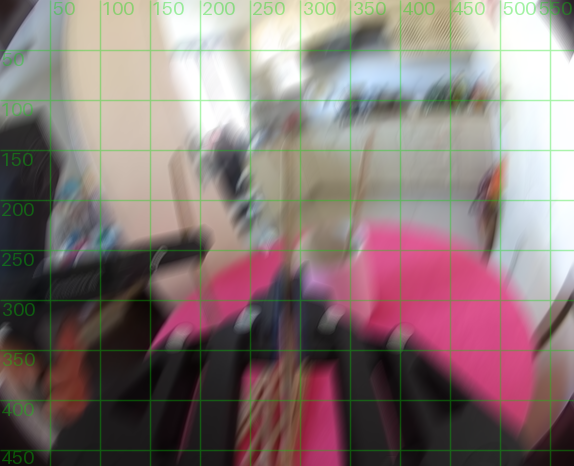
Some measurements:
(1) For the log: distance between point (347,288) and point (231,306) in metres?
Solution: 0.22 m.
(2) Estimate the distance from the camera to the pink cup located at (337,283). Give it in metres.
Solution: 0.20 m.
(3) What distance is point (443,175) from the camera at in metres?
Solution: 1.55 m.
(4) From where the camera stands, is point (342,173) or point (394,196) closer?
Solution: Point (394,196).
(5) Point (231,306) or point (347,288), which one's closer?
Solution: Point (347,288).
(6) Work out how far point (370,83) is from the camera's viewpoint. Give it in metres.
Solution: 1.89 m.
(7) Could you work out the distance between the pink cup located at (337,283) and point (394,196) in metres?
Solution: 1.99 m.
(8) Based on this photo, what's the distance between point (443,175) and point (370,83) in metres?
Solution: 1.21 m.
